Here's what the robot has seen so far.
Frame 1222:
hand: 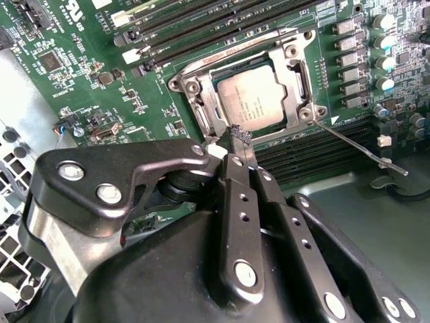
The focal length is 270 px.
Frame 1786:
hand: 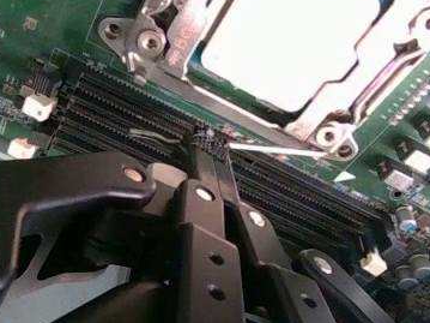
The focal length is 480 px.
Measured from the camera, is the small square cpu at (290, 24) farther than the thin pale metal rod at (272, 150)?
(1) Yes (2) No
2
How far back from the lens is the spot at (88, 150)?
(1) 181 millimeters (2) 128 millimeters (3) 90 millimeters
1
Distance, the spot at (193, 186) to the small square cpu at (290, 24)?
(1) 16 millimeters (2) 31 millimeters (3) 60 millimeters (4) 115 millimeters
3
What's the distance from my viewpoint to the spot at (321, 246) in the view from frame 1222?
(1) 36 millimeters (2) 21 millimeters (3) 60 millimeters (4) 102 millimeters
4
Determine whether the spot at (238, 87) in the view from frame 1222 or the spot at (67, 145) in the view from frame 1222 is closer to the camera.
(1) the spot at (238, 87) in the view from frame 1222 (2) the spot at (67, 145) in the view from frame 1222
1
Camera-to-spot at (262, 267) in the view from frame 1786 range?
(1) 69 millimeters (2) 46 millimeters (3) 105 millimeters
3
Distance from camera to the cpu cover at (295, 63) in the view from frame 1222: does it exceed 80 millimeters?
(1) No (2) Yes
2
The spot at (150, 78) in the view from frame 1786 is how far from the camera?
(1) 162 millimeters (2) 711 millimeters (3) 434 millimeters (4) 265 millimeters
1
